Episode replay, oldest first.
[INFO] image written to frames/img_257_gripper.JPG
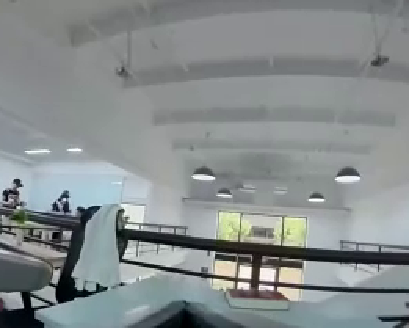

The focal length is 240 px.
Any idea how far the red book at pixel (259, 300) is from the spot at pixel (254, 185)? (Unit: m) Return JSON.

{"estimate_m": 6.32}

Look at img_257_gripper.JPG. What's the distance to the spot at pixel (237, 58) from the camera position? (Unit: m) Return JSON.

{"estimate_m": 3.95}

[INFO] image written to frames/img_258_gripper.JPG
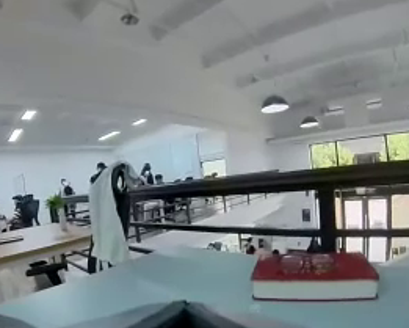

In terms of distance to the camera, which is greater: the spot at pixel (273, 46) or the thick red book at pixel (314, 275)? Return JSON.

{"estimate": "spot at pixel (273, 46)"}

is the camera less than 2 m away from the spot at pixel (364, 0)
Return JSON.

{"estimate": false}

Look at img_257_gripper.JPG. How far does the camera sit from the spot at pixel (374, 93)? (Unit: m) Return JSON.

{"estimate_m": 4.12}

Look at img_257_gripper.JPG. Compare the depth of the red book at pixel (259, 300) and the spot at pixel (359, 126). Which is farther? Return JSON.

{"estimate": "spot at pixel (359, 126)"}

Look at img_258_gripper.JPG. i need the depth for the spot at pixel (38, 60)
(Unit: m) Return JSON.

{"estimate_m": 2.80}

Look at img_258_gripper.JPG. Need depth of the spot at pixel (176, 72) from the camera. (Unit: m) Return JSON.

{"estimate_m": 4.72}

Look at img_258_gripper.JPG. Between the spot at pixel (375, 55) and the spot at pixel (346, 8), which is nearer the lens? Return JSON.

{"estimate": "spot at pixel (346, 8)"}

